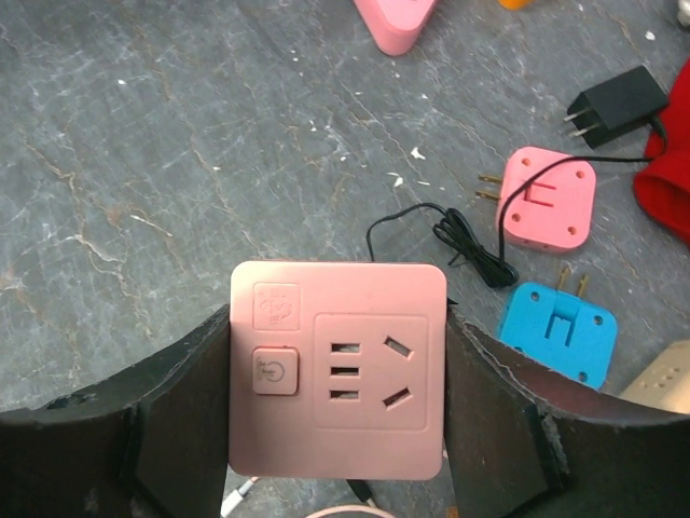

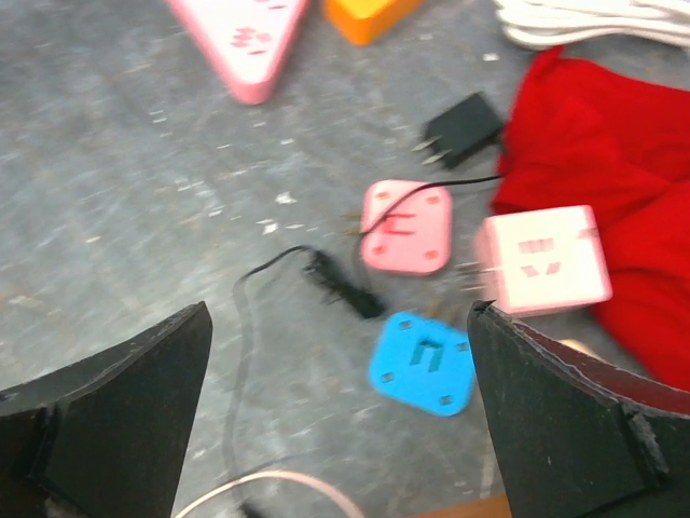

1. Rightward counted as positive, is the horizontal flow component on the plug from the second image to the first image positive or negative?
positive
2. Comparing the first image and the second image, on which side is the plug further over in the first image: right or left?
right
